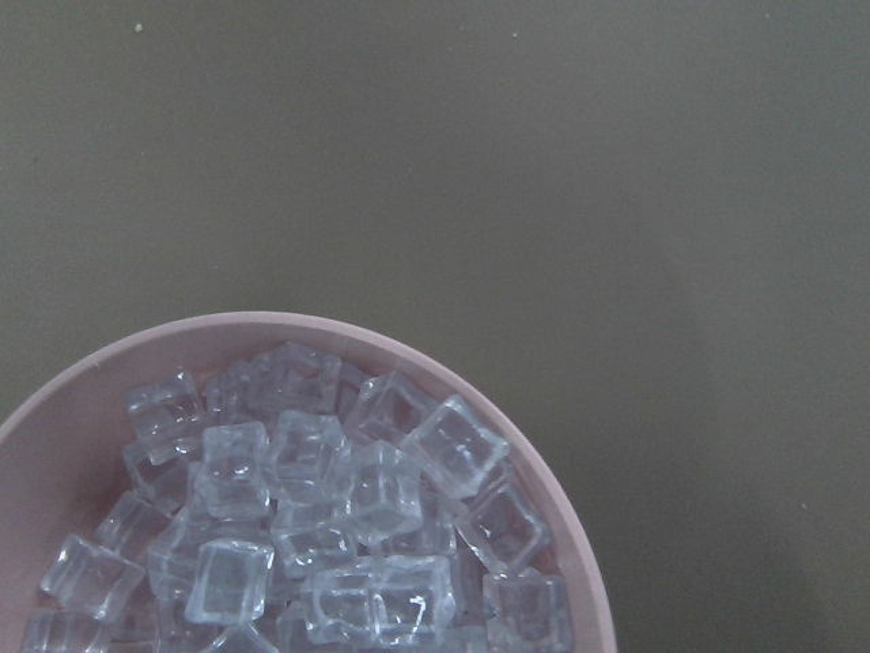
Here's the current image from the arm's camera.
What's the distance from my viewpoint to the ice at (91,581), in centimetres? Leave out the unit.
21.7
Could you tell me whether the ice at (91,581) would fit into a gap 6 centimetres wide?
yes
